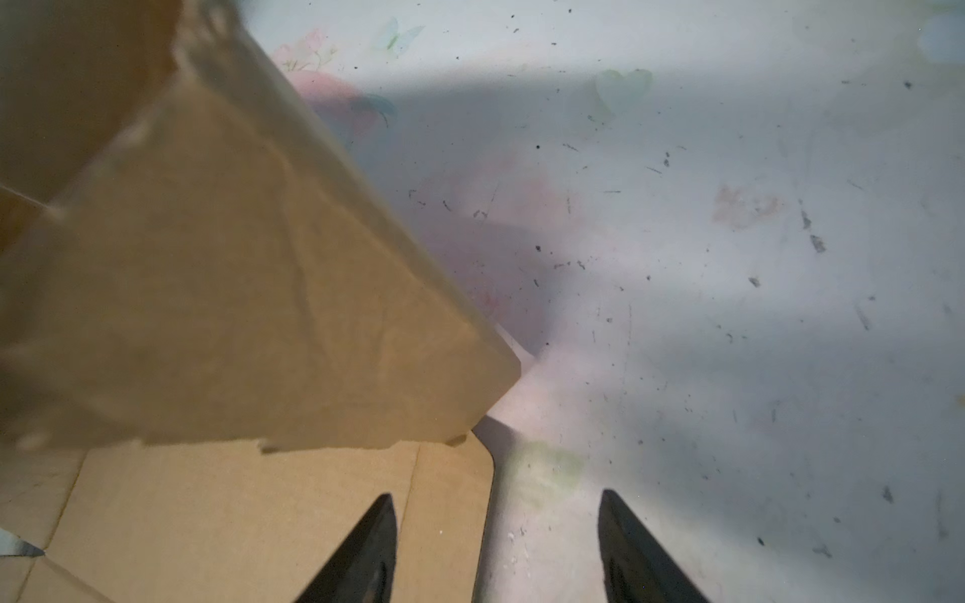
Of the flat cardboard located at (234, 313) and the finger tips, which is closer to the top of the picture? The flat cardboard located at (234, 313) is closer to the top edge than the finger tips.
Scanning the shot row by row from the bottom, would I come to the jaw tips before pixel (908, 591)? No.
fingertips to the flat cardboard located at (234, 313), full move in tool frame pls Roughly 4.1 cm to the left, 6.4 cm up and 1.5 cm back.
